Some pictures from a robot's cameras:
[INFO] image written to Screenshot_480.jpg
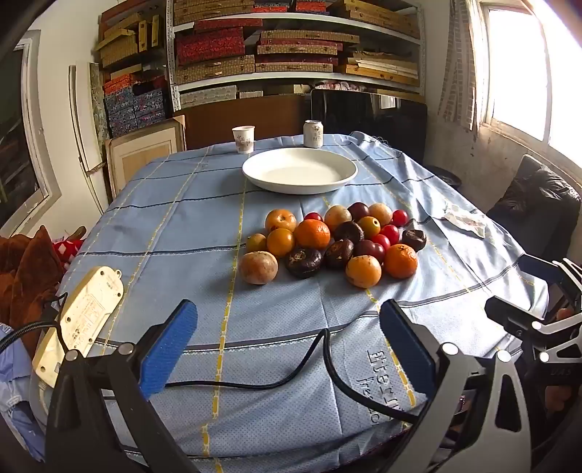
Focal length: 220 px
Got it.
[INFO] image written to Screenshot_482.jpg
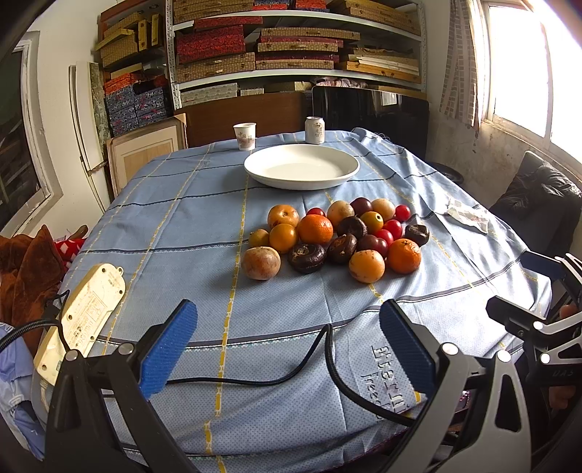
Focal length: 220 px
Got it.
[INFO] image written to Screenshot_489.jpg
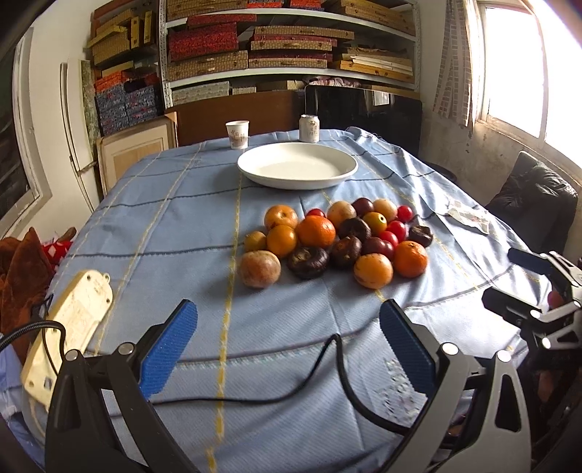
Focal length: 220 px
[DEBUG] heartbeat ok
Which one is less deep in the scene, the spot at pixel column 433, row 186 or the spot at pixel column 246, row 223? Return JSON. {"value": "spot at pixel column 246, row 223"}
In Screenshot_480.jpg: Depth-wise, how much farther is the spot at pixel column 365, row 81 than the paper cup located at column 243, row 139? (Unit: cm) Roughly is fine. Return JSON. {"value_cm": 62}
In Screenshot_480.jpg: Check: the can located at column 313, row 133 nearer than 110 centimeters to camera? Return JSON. {"value": true}
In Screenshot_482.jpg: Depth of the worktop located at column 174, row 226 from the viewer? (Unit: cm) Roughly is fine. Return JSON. {"value_cm": 36}
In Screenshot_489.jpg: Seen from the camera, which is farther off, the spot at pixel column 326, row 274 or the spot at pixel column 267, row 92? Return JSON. {"value": "spot at pixel column 267, row 92"}
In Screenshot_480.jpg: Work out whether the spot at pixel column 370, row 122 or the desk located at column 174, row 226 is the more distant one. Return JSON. {"value": "spot at pixel column 370, row 122"}
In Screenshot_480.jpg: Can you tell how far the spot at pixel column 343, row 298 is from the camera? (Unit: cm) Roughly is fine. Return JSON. {"value_cm": 23}
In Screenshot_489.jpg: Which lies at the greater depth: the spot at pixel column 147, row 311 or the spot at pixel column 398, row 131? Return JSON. {"value": "spot at pixel column 398, row 131"}
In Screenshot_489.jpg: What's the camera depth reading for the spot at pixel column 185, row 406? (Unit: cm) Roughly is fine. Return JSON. {"value_cm": 12}
